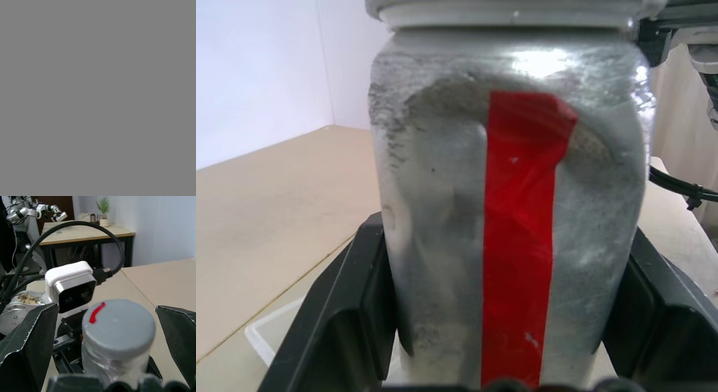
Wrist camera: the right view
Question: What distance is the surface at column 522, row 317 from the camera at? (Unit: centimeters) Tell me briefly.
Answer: Approximately 6.1 cm.

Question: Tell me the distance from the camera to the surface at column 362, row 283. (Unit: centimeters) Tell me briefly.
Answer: About 6.0 cm.

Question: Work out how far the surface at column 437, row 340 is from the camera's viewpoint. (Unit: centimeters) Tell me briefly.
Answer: It's 6.7 cm away.

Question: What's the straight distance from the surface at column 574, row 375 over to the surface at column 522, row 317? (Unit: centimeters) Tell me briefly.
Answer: That's roughly 2.3 cm.

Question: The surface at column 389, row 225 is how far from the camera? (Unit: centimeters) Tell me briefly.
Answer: I'd say 6.1 cm.

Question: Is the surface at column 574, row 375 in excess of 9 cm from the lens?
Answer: no

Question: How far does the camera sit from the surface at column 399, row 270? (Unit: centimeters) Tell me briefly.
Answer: Around 6.3 cm.

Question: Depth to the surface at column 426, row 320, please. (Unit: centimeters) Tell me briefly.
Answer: Looks like 6.5 cm.

